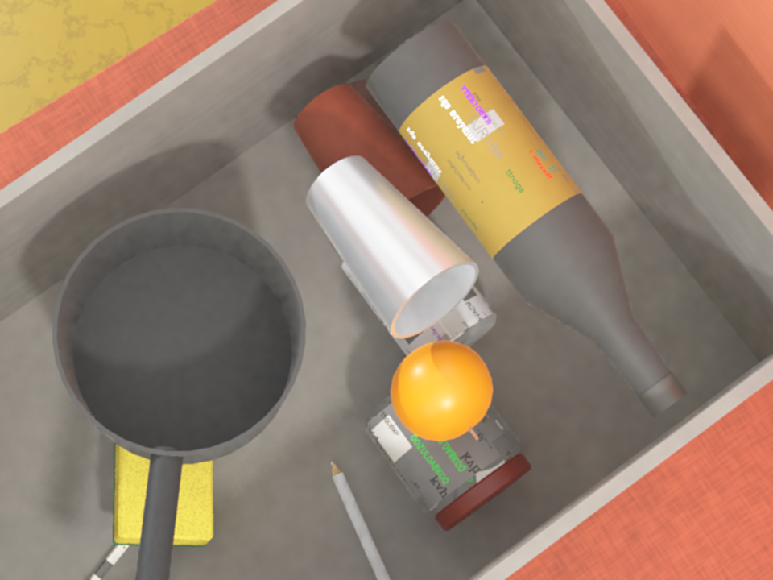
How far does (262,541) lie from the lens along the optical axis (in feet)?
3.931

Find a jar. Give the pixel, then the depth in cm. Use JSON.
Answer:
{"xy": [449, 463], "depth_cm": 112.1}

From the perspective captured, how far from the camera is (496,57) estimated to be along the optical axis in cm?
127.2

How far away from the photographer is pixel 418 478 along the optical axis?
1.135 metres

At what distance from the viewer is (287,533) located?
119.9 cm

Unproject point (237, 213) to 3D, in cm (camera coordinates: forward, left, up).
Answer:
(124.9, 12.0, 6.1)

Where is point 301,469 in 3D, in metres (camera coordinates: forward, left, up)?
(1.209, 0.066, -0.140)

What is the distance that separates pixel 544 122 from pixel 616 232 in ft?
0.351

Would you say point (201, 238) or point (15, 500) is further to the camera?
point (15, 500)

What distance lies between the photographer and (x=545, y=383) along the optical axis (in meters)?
1.220

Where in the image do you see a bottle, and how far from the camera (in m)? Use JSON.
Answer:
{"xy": [518, 200], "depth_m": 1.031}

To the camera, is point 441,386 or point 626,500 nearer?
point 441,386

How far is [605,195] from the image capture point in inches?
49.16

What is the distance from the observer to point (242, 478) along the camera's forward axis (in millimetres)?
1208

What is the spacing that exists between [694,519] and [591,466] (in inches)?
3.51

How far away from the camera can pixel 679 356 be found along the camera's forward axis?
1223 millimetres

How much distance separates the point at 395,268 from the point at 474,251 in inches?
9.06

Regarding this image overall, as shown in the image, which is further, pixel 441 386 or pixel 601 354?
pixel 601 354

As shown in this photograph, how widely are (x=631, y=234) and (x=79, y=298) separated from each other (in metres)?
0.441
